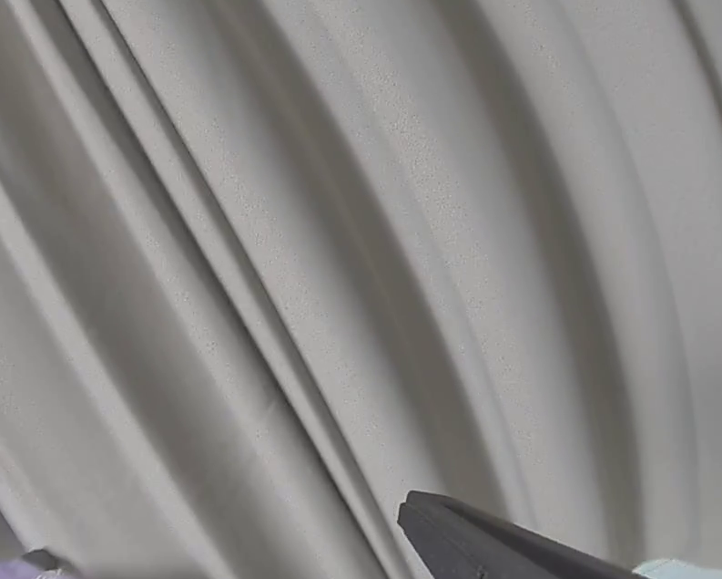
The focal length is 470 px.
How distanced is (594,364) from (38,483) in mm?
706

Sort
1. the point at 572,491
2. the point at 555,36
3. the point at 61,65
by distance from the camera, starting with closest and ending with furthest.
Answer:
the point at 61,65, the point at 555,36, the point at 572,491

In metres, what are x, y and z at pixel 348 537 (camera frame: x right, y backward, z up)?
(0.000, -0.498, -0.268)

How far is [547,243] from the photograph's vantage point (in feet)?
1.537

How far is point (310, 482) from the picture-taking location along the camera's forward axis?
47.3 cm

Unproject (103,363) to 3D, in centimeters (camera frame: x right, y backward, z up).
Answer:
(-26.4, -44.0, -8.2)

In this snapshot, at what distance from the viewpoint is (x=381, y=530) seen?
51.6 cm

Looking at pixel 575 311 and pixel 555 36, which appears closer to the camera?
pixel 555 36

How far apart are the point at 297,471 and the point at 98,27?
470 millimetres

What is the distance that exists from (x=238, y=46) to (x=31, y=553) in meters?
0.795

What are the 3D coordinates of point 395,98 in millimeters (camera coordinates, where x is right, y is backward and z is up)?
(36, -397, 159)

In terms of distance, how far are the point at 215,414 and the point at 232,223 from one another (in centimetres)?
22.7

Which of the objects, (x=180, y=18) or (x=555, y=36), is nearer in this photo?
(x=180, y=18)

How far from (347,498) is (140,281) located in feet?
1.060

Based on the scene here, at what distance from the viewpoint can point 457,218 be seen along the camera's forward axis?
16.82 inches

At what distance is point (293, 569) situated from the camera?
0.572 metres

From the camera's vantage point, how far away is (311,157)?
43.8 centimetres

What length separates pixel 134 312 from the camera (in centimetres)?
46.3

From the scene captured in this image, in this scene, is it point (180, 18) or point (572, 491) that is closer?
point (180, 18)

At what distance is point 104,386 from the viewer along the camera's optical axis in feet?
1.478

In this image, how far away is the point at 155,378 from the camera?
47.5cm

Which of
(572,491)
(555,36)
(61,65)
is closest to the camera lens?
(61,65)

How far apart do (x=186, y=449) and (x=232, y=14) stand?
1.535 feet
